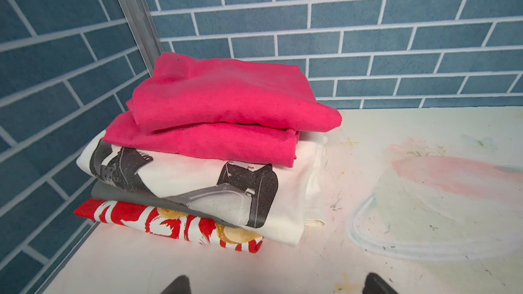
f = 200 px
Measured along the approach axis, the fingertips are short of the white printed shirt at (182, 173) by 0.119 m.
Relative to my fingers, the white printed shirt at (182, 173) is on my left.
